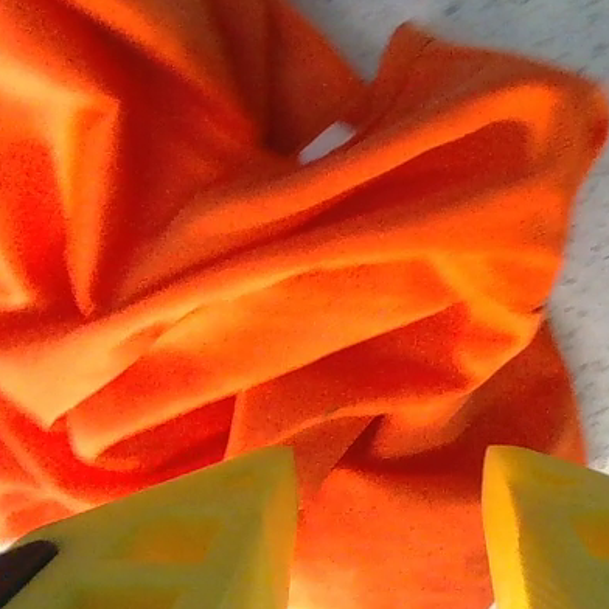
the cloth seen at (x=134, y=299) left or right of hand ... left
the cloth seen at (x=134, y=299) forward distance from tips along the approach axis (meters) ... 0.080
